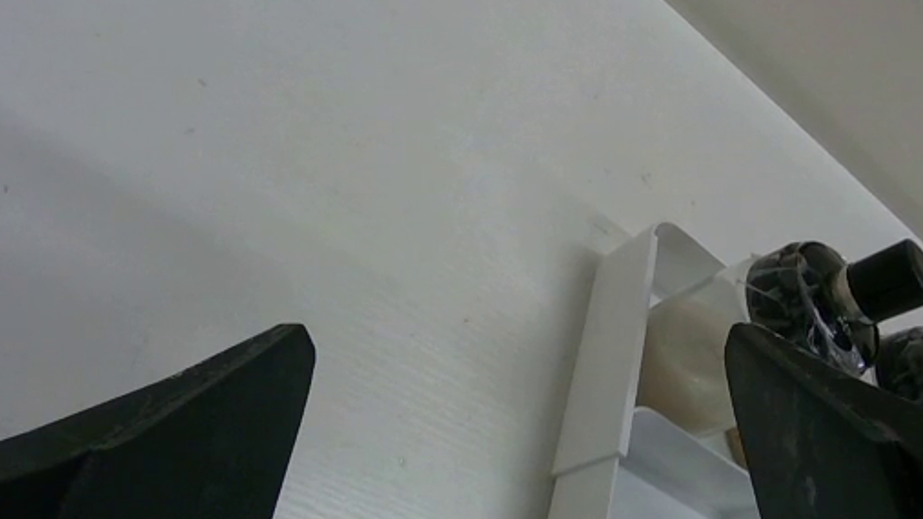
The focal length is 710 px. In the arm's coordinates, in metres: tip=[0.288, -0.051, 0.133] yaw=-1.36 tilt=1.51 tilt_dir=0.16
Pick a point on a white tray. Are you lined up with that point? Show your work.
White tray: at (647, 496)
Going straight down, the gripper lands at: (287, 484)
Error right in the image ≈ 0.160 m
Error up in the image ≈ 0.024 m
Image right, in the arm's axes = (cos(yaw), sin(yaw)) = (cos(-1.36), sin(-1.36)) = (0.209, -0.978)
Image up, in the arm's axes = (-sin(yaw), cos(yaw)) = (0.978, 0.209)
Move = error right · image right + error up · image up = 0.160 · (0.209, -0.978) + 0.024 · (0.978, 0.209) = (0.057, -0.151) m
Goal = tip + move = (0.288, -0.051) + (0.057, -0.151) = (0.345, -0.202) m
Length of the move = √(0.057² + (-0.151)²) = 0.161 m
Lined up (within 0.02 m)? 0.161 ≥ 0.02, so no
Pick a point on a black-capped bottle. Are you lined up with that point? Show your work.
Black-capped bottle: at (922, 365)
Going straight down, the gripper lands at: (287, 484)
Error right in the image ≈ 0.228 m
Error up in the image ≈ 0.069 m
Image right, in the arm's axes = (cos(yaw), sin(yaw)) = (cos(-1.36), sin(-1.36)) = (0.209, -0.978)
Image up, in the arm's axes = (-sin(yaw), cos(yaw)) = (0.978, 0.209)
Move = error right · image right + error up · image up = 0.228 · (0.209, -0.978) + 0.069 · (0.978, 0.209) = (0.115, -0.209) m
Goal = tip + move = (0.288, -0.051) + (0.115, -0.209) = (0.403, -0.260) m
Length of the move = √(0.115² + (-0.209)²) = 0.239 m
Lined up (within 0.02 m)? 0.239 ≥ 0.02, so no
